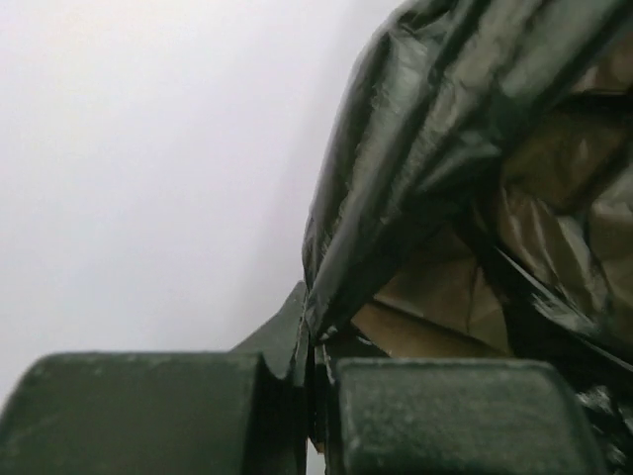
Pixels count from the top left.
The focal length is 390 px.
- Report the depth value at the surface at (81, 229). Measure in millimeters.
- 469 millimeters
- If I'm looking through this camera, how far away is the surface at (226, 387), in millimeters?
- 34 millimeters
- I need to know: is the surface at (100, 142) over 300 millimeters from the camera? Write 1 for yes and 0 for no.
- 1
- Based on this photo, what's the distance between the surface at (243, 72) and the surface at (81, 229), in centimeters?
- 29.4 centimeters
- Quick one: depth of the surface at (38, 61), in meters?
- 0.429 meters
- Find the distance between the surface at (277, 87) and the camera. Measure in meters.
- 0.552 meters
